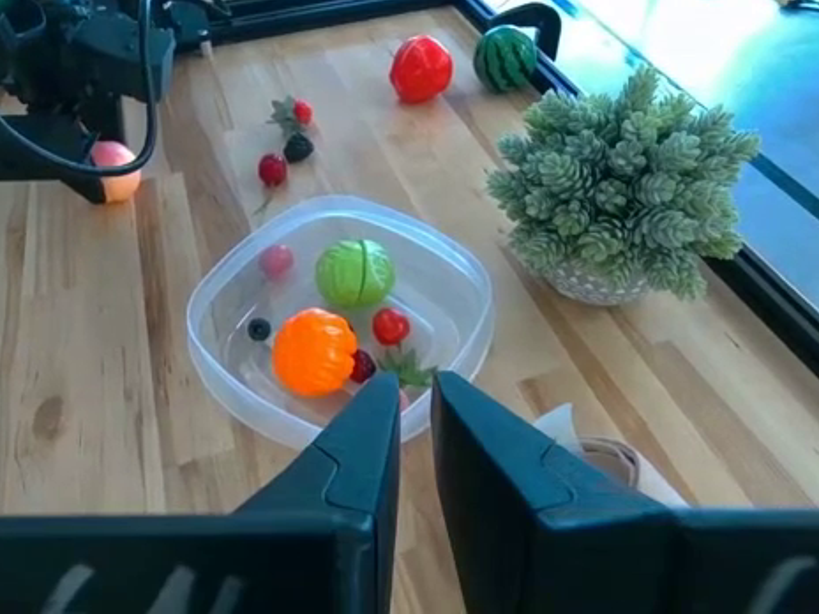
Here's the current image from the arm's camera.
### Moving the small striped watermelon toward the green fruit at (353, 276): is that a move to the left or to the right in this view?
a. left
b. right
a.

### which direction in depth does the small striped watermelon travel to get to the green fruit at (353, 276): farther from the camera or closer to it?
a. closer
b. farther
a.

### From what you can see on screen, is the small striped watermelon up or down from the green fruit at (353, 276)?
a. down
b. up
b.

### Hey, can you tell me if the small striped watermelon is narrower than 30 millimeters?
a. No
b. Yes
a.

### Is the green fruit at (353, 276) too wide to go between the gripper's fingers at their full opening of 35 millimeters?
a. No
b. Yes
b.

